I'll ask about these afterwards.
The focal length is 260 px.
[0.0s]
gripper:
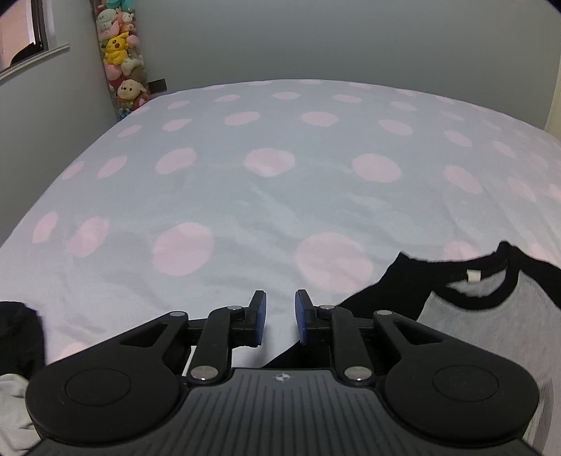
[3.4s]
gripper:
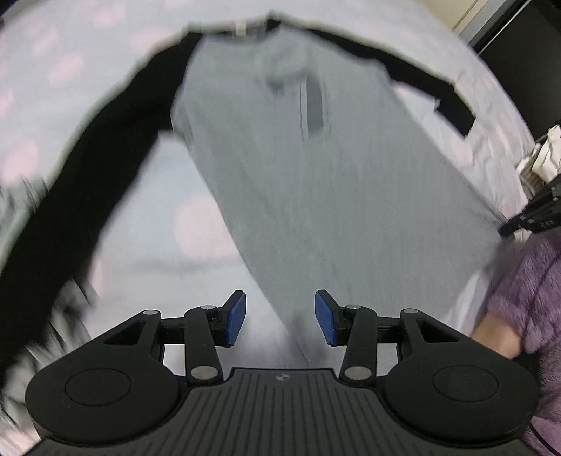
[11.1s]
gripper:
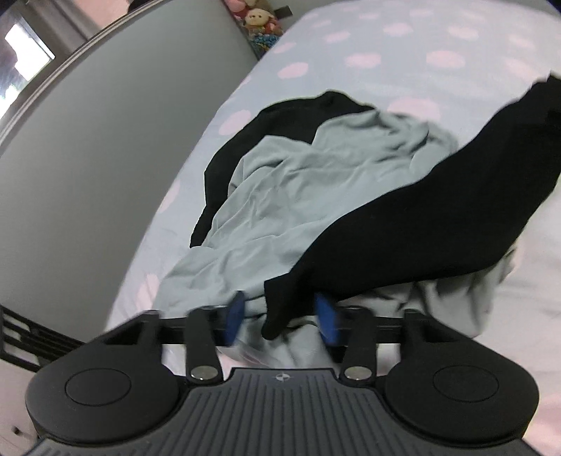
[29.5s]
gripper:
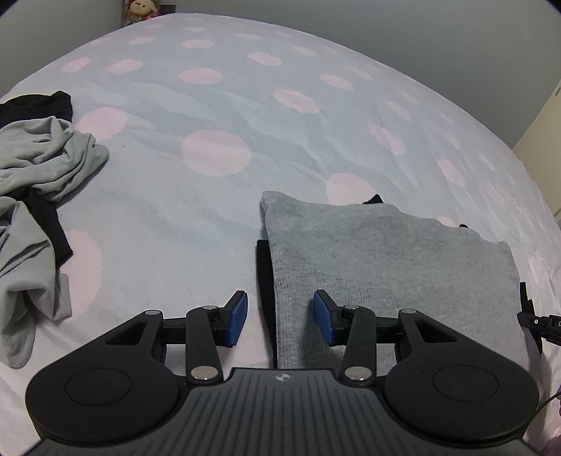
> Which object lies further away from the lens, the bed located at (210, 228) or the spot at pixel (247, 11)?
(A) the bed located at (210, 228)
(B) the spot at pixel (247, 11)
B
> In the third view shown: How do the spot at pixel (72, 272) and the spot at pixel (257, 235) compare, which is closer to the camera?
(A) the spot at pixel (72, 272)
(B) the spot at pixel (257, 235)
B
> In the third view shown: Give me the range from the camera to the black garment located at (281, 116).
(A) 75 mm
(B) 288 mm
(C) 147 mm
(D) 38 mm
B
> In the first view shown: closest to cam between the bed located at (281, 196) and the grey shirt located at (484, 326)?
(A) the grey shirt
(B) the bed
A
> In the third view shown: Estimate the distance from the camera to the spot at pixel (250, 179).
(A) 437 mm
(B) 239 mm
B
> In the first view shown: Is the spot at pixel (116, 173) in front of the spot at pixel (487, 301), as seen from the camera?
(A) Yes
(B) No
B
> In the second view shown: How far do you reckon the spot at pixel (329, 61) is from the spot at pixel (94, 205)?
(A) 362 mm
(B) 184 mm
A
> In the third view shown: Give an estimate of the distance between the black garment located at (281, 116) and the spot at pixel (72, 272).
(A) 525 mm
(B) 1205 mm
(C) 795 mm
B
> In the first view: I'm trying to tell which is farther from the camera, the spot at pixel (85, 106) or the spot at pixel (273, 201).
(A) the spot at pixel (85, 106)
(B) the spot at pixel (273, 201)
A
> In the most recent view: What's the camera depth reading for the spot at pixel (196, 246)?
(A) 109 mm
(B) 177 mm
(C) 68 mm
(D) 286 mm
B
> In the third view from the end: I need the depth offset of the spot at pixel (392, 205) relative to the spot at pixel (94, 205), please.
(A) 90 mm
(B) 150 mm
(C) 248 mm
A
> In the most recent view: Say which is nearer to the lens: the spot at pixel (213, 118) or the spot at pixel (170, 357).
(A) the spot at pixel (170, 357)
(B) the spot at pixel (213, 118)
A
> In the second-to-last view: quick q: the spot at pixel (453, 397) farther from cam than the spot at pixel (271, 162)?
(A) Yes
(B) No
B
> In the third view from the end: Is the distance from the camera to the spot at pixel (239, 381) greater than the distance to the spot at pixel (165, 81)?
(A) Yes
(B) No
B
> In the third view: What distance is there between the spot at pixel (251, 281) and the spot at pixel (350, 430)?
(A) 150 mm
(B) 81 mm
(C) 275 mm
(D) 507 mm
A
